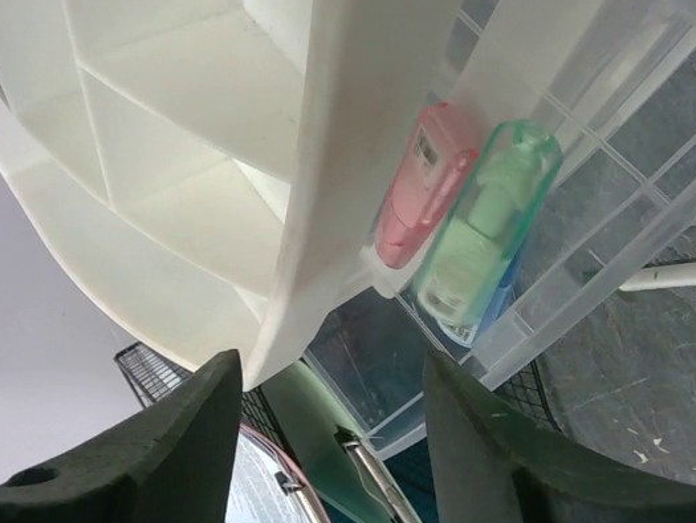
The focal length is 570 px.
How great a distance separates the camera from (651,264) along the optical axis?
1.078ft

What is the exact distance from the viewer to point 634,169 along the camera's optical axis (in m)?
0.309

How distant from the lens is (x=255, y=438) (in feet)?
1.046

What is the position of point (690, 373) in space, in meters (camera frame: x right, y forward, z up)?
(0.205, 0.341, -0.067)

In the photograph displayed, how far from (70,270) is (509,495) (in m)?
0.245

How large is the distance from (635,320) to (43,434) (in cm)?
56.4

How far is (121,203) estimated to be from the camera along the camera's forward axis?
17.8cm

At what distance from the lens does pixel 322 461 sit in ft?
1.183

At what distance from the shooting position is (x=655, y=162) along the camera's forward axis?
29.8cm

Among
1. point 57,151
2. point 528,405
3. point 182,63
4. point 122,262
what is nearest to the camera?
point 182,63

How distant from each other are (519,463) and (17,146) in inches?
10.97

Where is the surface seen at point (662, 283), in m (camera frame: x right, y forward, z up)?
(0.173, 0.316, -0.012)

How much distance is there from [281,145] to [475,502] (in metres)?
0.090

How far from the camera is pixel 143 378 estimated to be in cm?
57.3

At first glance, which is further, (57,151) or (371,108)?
(57,151)

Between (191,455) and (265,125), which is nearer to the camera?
(191,455)

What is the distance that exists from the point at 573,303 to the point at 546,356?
2.65 inches

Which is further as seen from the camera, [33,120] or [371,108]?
[33,120]

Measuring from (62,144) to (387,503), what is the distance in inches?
11.73

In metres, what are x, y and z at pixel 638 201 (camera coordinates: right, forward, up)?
(0.159, 0.317, 0.033)

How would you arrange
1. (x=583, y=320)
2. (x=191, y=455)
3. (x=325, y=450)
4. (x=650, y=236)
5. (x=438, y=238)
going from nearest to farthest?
(x=191, y=455) < (x=438, y=238) < (x=650, y=236) < (x=325, y=450) < (x=583, y=320)

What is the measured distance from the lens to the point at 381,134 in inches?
4.77

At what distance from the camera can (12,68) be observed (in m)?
0.179
